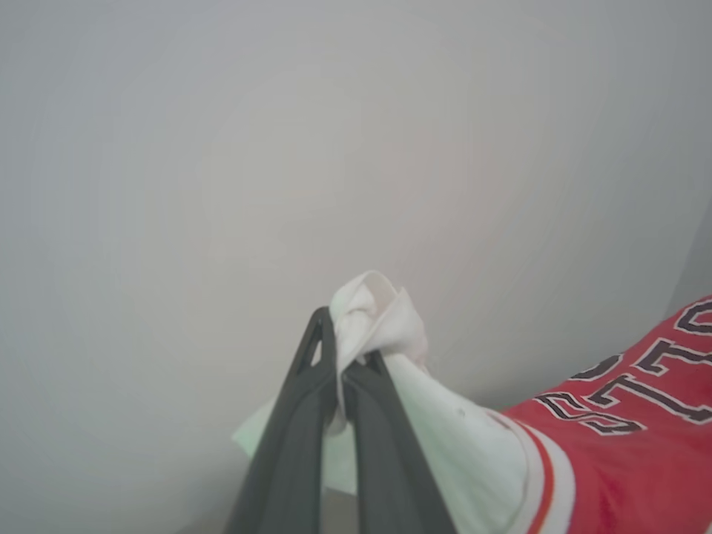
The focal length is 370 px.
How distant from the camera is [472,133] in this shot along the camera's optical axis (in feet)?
1.391

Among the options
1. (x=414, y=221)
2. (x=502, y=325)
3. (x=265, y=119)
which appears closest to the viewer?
(x=265, y=119)

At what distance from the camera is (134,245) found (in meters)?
0.389

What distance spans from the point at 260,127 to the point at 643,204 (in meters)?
0.547

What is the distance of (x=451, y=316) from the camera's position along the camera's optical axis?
54.8 cm

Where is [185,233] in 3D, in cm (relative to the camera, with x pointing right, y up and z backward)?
(-19.0, 3.7, -39.5)

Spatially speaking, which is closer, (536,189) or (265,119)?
(265,119)

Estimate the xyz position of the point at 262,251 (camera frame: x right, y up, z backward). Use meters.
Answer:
(-0.111, 0.019, -0.426)

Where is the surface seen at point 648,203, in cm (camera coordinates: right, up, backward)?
(42.8, 9.3, -53.4)

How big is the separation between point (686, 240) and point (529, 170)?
0.350 metres

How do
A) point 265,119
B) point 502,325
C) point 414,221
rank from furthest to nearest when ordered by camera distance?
point 502,325 → point 414,221 → point 265,119

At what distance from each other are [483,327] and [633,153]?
0.319 metres

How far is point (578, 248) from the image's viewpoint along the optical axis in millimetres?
541

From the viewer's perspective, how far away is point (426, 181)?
0.434 m

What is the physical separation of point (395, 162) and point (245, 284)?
23.2 centimetres

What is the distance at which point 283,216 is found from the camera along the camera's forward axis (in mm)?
412

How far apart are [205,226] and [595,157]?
50.0 cm

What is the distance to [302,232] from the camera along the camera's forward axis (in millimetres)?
427

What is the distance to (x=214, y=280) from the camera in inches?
16.94

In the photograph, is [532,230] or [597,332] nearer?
[532,230]

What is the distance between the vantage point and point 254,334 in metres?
0.479

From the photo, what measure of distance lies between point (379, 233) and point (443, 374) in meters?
0.293

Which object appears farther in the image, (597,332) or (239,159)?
(597,332)
